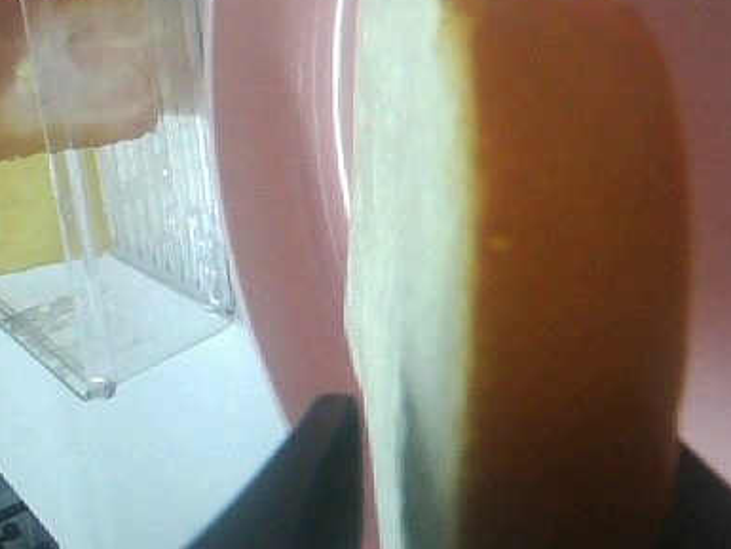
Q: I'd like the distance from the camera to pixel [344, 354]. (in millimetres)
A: 233
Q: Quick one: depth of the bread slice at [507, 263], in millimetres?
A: 73
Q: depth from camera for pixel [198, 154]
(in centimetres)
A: 30.0
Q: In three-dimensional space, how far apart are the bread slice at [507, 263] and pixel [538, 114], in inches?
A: 0.5
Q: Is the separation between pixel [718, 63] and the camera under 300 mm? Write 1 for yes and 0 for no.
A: 1
